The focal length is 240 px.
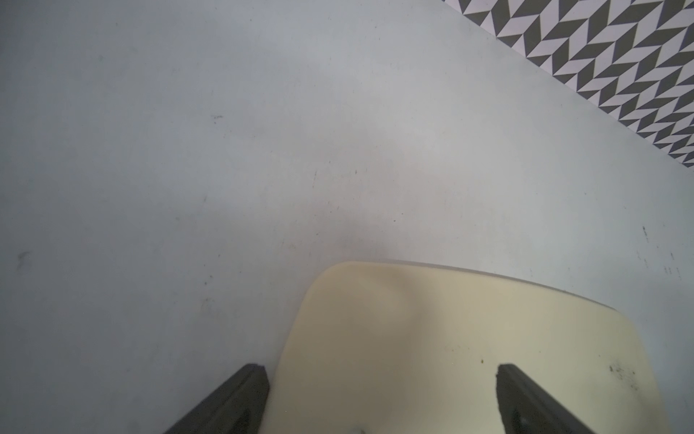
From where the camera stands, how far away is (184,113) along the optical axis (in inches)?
4.84

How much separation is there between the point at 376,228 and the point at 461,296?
69 mm

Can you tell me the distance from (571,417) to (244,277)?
11.9 centimetres

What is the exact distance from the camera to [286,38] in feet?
0.539

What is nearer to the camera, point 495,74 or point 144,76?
point 144,76

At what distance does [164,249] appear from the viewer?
103mm

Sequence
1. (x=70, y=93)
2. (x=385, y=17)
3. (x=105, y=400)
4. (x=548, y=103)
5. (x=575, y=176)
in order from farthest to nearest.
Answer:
(x=548, y=103), (x=575, y=176), (x=385, y=17), (x=70, y=93), (x=105, y=400)

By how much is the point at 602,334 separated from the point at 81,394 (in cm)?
32.5

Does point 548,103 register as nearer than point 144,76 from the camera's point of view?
No

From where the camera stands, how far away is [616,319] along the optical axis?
21.7 cm

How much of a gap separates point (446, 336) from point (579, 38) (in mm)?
400

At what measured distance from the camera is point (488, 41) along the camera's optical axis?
303 millimetres

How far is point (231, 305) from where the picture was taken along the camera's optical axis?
10.6cm

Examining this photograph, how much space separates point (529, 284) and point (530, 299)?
12mm

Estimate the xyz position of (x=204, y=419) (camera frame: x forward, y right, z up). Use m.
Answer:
(0.066, -0.041, -0.051)

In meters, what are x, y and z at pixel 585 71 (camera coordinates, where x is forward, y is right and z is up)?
(0.342, 0.325, 0.199)

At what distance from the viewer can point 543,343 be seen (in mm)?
171

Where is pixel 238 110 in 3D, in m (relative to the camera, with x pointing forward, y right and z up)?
(0.135, -0.064, 0.058)

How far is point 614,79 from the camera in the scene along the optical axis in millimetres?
346

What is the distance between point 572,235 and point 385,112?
0.214 metres

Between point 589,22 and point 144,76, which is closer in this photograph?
point 144,76

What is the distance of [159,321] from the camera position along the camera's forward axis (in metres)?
0.096

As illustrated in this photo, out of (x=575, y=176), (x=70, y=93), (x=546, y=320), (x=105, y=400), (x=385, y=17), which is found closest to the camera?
(x=105, y=400)
